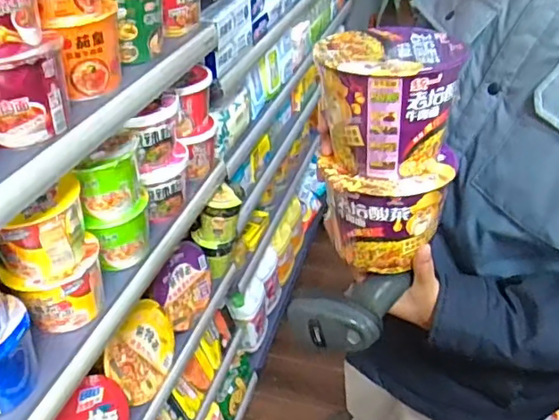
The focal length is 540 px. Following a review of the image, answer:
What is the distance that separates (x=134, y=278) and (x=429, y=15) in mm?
606

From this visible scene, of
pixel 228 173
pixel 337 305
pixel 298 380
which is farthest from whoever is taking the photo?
pixel 298 380

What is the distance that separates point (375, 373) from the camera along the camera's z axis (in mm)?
757

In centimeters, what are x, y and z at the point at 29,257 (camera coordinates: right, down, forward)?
(-32.6, 6.3, 72.5)

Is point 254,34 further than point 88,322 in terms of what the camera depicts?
Yes

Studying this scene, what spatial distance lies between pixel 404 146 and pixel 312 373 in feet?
4.83

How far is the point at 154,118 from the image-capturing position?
0.88 metres

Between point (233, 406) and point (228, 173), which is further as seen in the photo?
point (233, 406)

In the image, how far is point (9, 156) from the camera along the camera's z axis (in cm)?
61.0

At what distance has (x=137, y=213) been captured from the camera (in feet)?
2.82

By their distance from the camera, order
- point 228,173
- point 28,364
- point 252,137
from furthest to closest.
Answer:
point 252,137
point 228,173
point 28,364

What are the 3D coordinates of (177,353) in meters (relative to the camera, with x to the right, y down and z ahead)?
(-0.206, 0.290, 1.103)

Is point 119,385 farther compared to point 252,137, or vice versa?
point 252,137

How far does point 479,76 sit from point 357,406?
795 millimetres

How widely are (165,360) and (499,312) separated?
712mm

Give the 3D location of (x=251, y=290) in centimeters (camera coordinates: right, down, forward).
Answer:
(-7.9, 23.0, 153.8)

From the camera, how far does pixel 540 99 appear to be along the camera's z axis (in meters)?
0.48

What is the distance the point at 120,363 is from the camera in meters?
0.96

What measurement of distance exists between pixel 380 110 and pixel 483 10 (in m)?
0.21

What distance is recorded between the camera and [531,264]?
0.57 metres

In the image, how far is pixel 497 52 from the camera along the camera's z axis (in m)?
0.53

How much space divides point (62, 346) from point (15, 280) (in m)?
0.12

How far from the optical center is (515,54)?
50.8cm
